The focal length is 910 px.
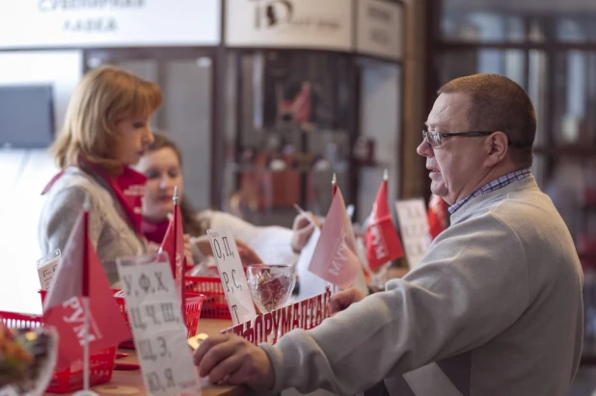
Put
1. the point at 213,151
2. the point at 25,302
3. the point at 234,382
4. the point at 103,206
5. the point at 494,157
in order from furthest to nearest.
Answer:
the point at 213,151, the point at 25,302, the point at 103,206, the point at 494,157, the point at 234,382

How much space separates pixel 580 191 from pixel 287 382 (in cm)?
551

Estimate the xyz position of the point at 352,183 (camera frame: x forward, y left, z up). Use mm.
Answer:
(6047, -362, 96)

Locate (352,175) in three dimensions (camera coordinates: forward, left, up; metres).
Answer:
(6.06, -0.36, 0.15)

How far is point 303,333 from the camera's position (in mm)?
1675

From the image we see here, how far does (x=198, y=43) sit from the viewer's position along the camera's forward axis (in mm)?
5734

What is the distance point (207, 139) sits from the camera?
19.5 ft

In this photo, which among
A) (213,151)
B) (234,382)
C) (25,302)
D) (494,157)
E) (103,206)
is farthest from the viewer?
(213,151)

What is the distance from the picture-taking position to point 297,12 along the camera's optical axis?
5758 millimetres

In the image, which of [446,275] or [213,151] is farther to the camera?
[213,151]

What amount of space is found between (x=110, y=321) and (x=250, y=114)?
14.5 ft

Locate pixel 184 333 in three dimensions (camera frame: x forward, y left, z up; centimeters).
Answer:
(158, 20, -24)

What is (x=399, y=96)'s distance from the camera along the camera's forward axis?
265 inches

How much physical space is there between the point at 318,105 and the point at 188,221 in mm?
2527

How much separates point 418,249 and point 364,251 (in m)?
0.30

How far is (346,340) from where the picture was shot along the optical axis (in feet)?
5.52

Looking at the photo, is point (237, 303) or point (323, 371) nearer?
point (323, 371)

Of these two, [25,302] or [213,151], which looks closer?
[25,302]

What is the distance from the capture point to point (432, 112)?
203cm

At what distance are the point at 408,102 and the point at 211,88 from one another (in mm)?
1690

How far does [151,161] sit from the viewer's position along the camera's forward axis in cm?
356

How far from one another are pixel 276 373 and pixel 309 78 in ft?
14.6

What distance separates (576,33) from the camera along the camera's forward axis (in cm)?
665
